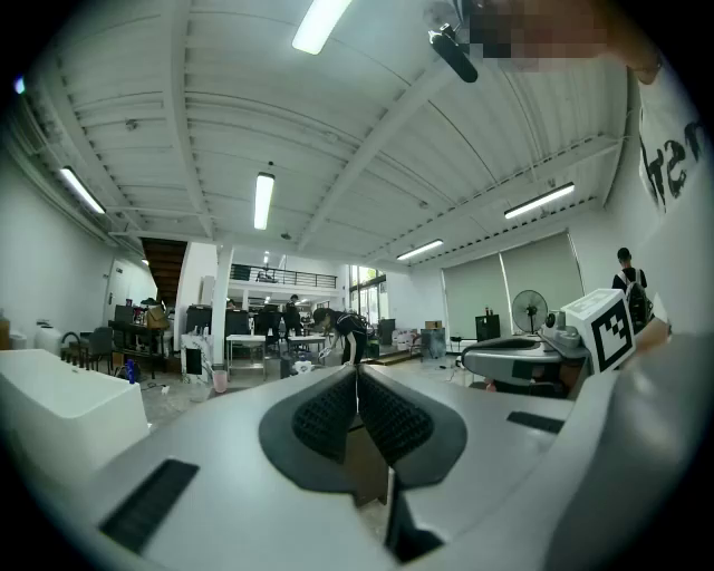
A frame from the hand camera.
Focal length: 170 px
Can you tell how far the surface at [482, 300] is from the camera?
4.16m
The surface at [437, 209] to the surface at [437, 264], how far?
2.75m
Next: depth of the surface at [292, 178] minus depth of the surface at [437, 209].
-0.72m
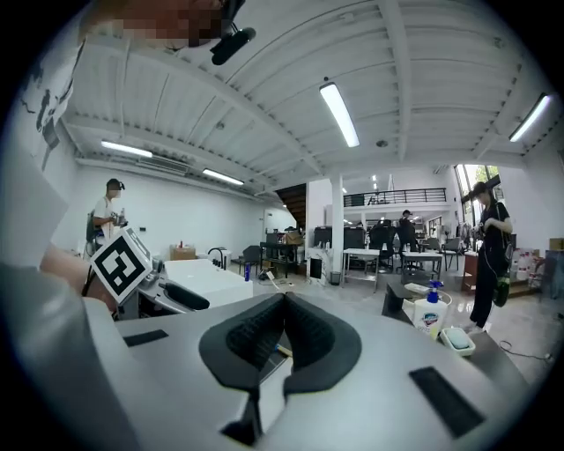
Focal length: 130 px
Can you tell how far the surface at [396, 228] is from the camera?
2.49m
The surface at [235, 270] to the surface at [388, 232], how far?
4.37m
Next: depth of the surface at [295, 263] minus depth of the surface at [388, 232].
1.32m
